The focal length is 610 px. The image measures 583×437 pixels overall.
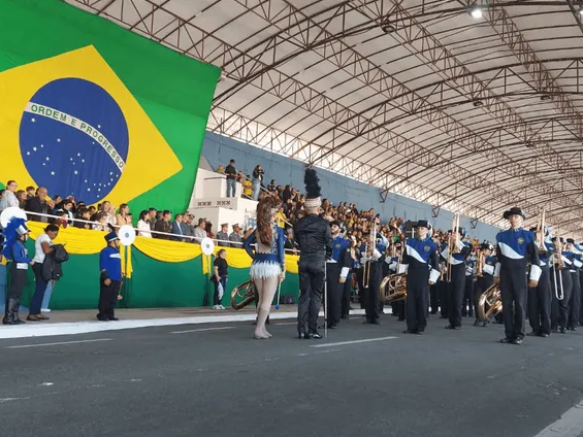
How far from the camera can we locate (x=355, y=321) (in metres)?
14.1

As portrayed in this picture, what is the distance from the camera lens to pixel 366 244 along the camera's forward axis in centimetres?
1563

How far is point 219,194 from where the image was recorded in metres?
25.5

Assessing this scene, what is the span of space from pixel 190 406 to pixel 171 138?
1507cm

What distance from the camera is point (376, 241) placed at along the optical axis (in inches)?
605

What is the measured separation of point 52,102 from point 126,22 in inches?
417

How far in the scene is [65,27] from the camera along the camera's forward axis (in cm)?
1563

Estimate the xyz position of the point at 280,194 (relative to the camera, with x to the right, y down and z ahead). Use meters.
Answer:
(-0.53, -1.14, 28.72)

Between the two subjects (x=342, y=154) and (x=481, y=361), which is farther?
(x=342, y=154)

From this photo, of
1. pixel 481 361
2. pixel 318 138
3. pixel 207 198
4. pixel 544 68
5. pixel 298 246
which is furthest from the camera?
pixel 318 138

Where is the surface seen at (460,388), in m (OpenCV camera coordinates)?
(1.45, 1.45, 5.19)

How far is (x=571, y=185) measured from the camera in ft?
193

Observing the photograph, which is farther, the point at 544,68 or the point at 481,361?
the point at 544,68

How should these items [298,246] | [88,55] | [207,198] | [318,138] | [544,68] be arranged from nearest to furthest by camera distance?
[298,246] < [88,55] < [207,198] < [544,68] < [318,138]

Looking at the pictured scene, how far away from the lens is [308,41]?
27.2m

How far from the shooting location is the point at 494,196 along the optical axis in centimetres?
5935

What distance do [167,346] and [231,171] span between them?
1918 centimetres

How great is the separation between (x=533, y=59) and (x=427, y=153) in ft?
45.6

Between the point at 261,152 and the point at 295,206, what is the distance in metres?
8.63

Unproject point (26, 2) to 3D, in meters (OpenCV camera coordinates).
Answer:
(-6.38, -5.21, 14.82)

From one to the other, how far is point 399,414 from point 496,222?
220ft

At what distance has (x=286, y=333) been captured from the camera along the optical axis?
985cm
